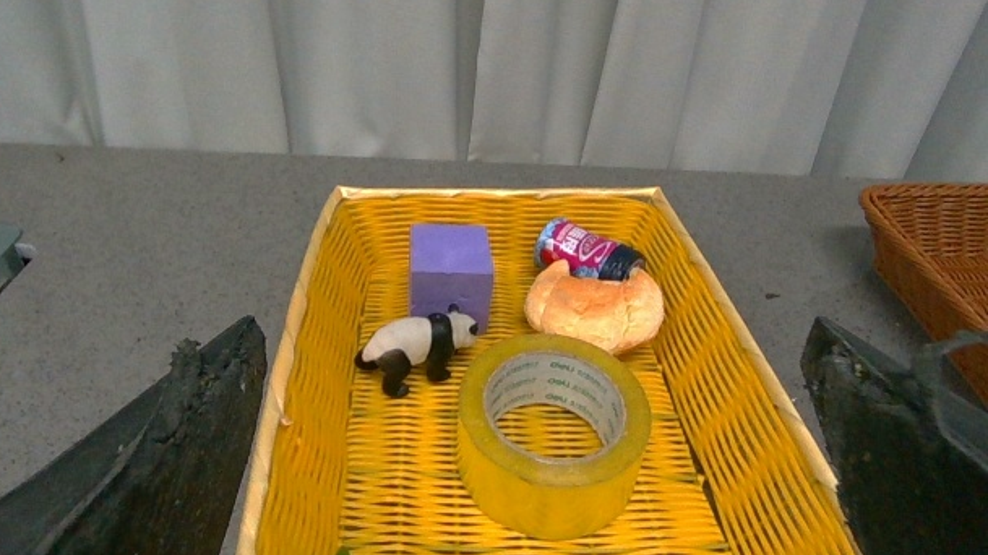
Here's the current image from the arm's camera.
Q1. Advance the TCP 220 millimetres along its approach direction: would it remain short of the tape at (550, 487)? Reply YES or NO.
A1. NO.

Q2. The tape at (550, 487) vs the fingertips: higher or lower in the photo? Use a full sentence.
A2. In the photo, the tape at (550, 487) appears lower than the fingertips.

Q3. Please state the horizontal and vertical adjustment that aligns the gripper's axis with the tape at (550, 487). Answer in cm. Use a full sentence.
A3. To line the gripper up with the tape at (550, 487) in its own frame, it should move 3.2 centimetres to the right and 21.9 centimetres down.

